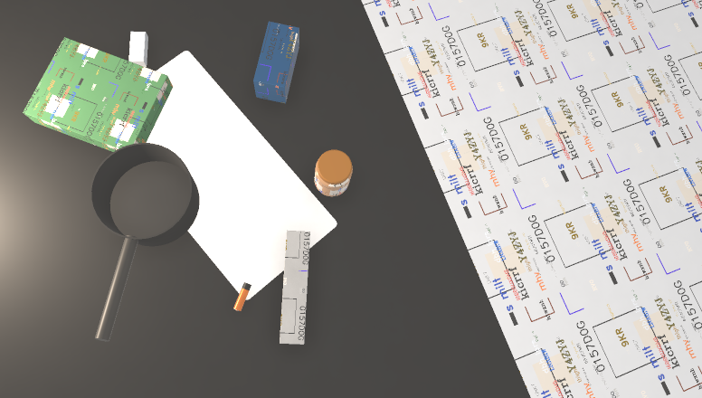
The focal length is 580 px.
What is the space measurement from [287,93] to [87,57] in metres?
0.377

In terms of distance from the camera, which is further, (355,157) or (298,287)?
(355,157)

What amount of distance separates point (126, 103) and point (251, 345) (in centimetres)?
49.7

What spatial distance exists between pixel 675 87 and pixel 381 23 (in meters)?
1.014

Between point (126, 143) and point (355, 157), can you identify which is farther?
point (355, 157)

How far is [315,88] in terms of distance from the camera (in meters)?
1.151

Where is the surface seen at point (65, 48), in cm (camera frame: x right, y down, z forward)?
(-53.4, -28.2, 106.9)

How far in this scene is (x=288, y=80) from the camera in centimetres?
109.5

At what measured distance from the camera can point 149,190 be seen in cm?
107.0

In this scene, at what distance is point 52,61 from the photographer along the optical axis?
106.1 cm

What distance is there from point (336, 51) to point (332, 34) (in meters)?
0.037

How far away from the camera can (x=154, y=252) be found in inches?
41.27

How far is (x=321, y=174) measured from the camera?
39.72 inches

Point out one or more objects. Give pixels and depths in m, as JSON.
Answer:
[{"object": "battery", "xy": [242, 297], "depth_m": 1.030}, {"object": "pot", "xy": [140, 208], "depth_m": 1.060}, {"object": "box", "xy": [295, 288], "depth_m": 1.018}]

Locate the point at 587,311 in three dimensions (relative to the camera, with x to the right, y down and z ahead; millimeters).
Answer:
(712, 339, 1749)

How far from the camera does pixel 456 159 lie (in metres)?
1.825

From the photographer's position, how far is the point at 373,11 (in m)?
1.921
